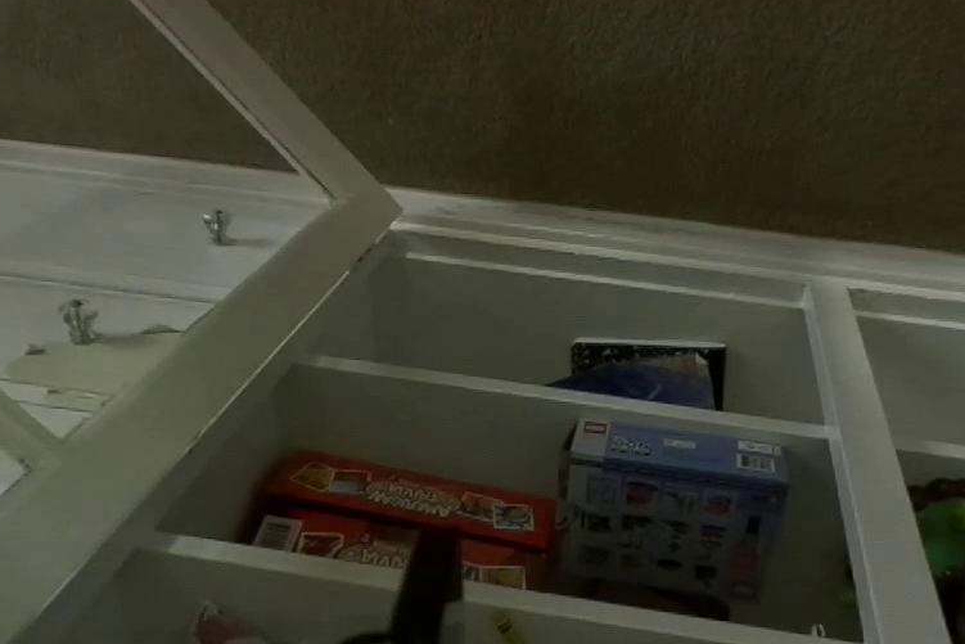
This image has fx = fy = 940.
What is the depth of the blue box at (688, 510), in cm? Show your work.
Actual span: about 19.7 cm
Opposite edges: (561, 492), (779, 524)
Apparent span = sqrt((779 - 561)^2 + (524 - 492)^2) = 220 px
Distance from the camera = focal length * actual span / apparent span = 940 * 19.7 / 220 = 84.2 cm
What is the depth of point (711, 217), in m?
1.190
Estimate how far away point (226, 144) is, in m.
1.249
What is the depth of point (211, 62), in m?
1.006
